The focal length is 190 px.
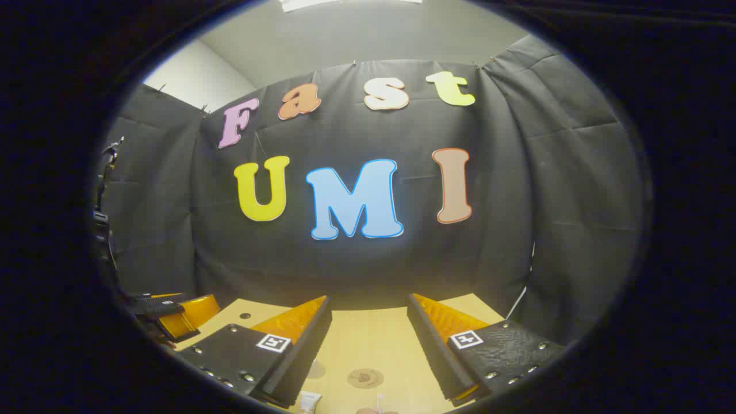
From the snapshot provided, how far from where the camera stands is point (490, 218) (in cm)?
64.5

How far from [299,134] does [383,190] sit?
0.447m

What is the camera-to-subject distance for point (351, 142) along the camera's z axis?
66.2 centimetres

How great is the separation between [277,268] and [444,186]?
768mm

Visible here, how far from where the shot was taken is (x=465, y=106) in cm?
63.4

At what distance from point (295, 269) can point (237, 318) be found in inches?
15.40

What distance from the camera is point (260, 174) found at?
674 millimetres

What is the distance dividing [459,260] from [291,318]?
72.7 centimetres

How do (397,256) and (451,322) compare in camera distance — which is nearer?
(451,322)

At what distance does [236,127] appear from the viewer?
671 millimetres

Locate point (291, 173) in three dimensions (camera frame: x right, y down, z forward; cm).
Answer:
(-30.7, -17.2, 67.7)

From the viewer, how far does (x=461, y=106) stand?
0.636 meters

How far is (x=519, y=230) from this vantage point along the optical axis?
1.922 feet

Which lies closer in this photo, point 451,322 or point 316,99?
point 451,322

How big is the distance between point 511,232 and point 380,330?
673 mm

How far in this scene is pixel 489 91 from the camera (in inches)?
23.00

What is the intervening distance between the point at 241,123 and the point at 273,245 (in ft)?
2.362

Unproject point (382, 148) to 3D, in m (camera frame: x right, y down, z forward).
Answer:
(0.049, -0.270, 0.656)

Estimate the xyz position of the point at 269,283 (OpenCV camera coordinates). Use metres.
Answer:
(-0.446, 0.364, 0.684)

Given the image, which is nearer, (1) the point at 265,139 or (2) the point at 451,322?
(2) the point at 451,322

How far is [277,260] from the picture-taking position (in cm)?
67.5
